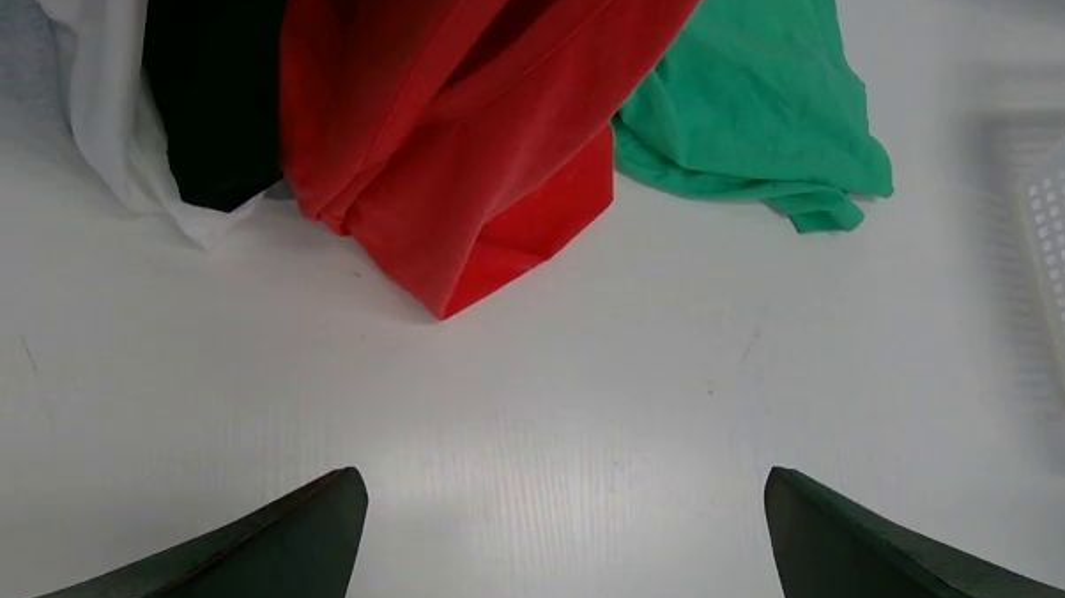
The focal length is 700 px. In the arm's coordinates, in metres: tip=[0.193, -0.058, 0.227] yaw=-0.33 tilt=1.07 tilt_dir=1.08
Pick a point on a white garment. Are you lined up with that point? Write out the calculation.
White garment: pixel (92, 2)
Where the gripper would land, going straight down: (449, 500)
Gap right in the picture ≈ -0.123 m
Gap up in the picture ≈ 0.139 m
Picture right, in the arm's axes = (cos(yaw), sin(yaw)) = (cos(-0.33), sin(-0.33)) = (0.946, -0.324)
Picture up, in the arm's axes = (-sin(yaw), cos(yaw)) = (0.324, 0.946)
Move = gap right × picture right + gap up × picture up = -0.123 × (0.946, -0.324) + 0.139 × (0.324, 0.946) = (-0.071, 0.171) m
New position = tip + move = (0.193, -0.058) + (-0.071, 0.171) = (0.122, 0.113) m
Distance to move = √((-0.071)² + 0.171²) = 0.185 m
Lined up (within 0.02 m)? 0.185 ≥ 0.02, so no
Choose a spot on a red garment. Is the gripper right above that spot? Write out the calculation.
Red garment: pixel (450, 94)
Where the gripper would land, going straight down: (449, 500)
Gap right in the picture ≈ -0.020 m
Gap up in the picture ≈ 0.124 m
Picture right, in the arm's axes = (cos(yaw), sin(yaw)) = (cos(-0.33), sin(-0.33)) = (0.946, -0.324)
Picture up, in the arm's axes = (-sin(yaw), cos(yaw)) = (0.324, 0.946)
Move = gap right × picture right + gap up × picture up = -0.020 × (0.946, -0.324) + 0.124 × (0.324, 0.946) = (0.021, 0.124) m
New position = tip + move = (0.193, -0.058) + (0.021, 0.124) = (0.214, 0.066) m
Distance to move = √(0.021² + 0.124²) = 0.126 m
Lined up (within 0.02 m)? 0.126 ≥ 0.02, so no
